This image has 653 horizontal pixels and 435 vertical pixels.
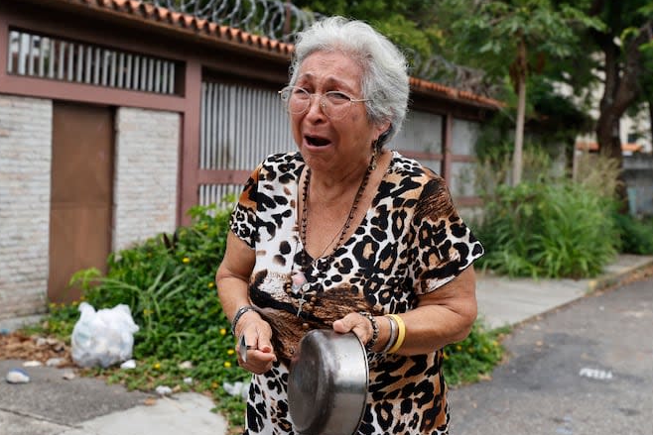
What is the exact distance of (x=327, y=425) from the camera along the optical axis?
1846 mm

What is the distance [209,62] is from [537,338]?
4.90 metres

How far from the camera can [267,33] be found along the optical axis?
1127cm

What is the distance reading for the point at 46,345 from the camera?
20.3 feet

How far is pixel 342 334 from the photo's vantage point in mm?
1868

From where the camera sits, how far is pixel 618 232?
49.0 ft

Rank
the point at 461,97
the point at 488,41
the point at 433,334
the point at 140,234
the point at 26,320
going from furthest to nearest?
1. the point at 461,97
2. the point at 488,41
3. the point at 140,234
4. the point at 26,320
5. the point at 433,334

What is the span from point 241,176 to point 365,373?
321 inches

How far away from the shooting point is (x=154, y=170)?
8.56 m

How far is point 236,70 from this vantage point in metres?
9.54

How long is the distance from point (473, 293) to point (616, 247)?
46.6 ft

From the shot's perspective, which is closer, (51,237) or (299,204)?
(299,204)

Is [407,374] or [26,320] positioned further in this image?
[26,320]

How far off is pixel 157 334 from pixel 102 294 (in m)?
1.03

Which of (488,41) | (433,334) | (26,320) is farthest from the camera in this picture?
(488,41)

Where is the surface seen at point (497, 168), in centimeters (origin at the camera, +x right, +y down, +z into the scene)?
(303, -86, 1356)

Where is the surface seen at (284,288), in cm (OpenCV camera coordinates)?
(-12, 20, 215)

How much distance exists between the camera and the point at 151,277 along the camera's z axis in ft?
21.5

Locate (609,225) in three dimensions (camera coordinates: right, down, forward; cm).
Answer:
(491, 14, 1328)

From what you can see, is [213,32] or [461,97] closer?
[213,32]

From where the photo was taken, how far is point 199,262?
656 cm

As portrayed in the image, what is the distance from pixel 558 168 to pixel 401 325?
48.1 ft

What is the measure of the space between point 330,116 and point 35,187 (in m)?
5.91
